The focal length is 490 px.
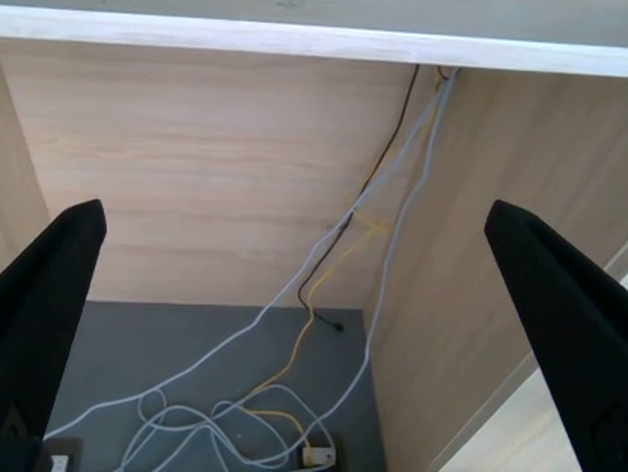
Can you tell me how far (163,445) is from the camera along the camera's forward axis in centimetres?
108.7

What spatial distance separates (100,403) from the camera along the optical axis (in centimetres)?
111.7

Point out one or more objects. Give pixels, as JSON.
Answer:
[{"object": "cables", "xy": [232, 422]}]

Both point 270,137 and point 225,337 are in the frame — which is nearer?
point 270,137

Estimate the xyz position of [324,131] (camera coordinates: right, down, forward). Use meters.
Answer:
(0.020, -0.192, 0.959)

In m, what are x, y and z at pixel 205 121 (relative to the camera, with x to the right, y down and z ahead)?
(-0.195, -0.208, 0.923)

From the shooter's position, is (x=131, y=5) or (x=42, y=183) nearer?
(x=131, y=5)

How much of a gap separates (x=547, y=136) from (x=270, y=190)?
55.0 cm

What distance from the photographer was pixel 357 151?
3.274 feet

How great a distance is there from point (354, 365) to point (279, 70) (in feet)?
2.399

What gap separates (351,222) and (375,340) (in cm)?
30.8

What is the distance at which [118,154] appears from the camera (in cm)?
96.4

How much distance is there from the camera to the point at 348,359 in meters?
1.272

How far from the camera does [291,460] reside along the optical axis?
3.635 ft

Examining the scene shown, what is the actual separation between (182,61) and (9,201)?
15.62 inches

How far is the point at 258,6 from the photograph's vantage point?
0.956 feet

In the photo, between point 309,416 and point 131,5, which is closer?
point 131,5

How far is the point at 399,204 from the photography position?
3.594 ft
